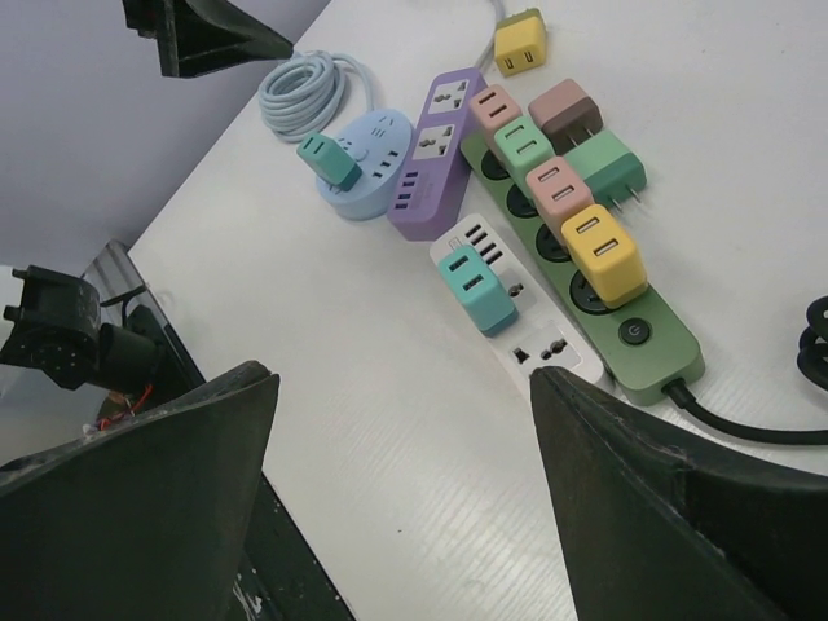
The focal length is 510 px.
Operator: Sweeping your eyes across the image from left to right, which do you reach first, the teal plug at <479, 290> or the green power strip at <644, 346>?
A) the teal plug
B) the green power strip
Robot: A
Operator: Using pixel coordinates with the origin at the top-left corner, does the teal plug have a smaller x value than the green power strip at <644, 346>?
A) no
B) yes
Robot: B
